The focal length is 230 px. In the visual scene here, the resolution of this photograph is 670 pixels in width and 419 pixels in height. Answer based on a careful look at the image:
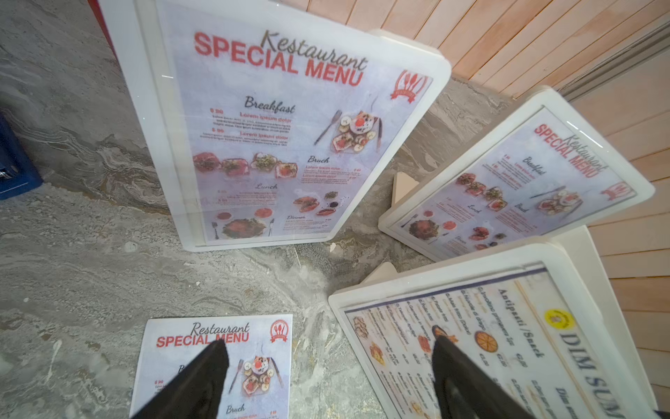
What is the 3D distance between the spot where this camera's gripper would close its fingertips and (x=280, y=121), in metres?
0.115

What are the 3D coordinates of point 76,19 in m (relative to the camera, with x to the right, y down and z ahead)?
(-0.278, -0.201, 0.258)

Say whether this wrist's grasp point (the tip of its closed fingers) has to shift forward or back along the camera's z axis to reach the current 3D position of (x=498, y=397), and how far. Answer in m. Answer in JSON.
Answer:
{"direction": "back", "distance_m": 0.032}

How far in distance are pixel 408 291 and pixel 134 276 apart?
0.831 ft

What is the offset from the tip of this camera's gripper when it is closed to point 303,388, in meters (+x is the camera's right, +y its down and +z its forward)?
(-0.028, 0.126, 0.158)

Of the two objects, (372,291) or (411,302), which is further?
(372,291)

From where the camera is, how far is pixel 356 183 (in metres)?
0.210

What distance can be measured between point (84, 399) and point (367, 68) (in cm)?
31.4

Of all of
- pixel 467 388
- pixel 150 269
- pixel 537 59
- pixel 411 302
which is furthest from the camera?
pixel 537 59

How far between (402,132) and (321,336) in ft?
0.736

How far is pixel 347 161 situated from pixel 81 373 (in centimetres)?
27.2

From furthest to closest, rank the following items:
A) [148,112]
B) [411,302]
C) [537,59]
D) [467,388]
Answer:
[537,59] → [411,302] → [148,112] → [467,388]

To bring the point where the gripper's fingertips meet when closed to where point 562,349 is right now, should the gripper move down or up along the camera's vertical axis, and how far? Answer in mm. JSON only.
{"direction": "down", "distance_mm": 26}

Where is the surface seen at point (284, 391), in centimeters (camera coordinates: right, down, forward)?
(-4.7, 17.4, 24.5)

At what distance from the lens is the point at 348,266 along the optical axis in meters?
0.308

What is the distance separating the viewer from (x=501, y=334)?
162 millimetres

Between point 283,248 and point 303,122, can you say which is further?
point 283,248

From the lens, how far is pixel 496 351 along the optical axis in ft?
0.550

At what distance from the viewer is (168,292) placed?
0.229m

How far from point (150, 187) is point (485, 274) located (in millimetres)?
311

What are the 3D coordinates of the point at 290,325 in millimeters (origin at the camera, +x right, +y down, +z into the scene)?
(-44, 117, 264)

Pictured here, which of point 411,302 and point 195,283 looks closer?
point 411,302

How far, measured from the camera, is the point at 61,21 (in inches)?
9.94

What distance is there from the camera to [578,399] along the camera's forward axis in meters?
0.144

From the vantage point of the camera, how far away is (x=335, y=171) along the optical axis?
0.190 meters

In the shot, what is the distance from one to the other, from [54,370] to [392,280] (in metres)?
0.285

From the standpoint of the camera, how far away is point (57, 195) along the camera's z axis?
21.6 centimetres
